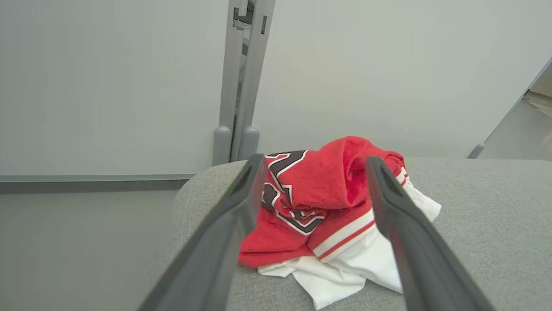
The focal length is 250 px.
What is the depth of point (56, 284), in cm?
44.8
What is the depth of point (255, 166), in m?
0.10
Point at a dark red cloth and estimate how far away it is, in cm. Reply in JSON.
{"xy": [317, 217], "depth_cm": 24.4}
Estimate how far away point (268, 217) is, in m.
0.25
